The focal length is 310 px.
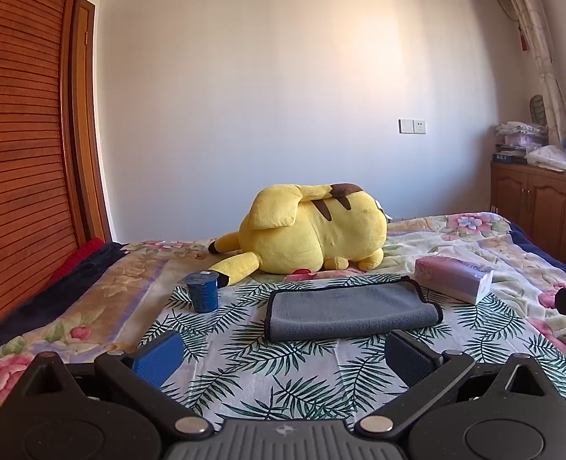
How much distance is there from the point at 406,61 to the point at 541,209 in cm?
112.2

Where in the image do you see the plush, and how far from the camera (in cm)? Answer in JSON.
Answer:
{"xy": [313, 232], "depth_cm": 76.5}

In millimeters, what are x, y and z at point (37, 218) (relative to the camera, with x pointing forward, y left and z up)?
(630, 635, 49)

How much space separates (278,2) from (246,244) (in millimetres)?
1555

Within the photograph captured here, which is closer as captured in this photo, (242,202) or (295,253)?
(295,253)

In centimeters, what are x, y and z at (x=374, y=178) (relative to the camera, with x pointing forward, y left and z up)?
(174.3, -52.3, 30.2)

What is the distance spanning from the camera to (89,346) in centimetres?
45.5

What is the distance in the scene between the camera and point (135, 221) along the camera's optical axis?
1822 mm

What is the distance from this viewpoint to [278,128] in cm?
168.2

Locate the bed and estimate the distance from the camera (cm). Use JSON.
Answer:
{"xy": [283, 385], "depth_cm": 36.1}

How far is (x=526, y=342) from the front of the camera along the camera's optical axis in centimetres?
36.2

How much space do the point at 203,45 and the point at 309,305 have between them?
165.2 cm

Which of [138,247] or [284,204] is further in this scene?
[138,247]

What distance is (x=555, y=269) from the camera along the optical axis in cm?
61.2

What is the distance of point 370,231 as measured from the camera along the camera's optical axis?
29.93 inches

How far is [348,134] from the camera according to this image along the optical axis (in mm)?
1685

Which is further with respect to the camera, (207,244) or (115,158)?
(115,158)

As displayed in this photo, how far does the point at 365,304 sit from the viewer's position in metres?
0.538

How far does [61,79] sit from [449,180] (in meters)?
1.980
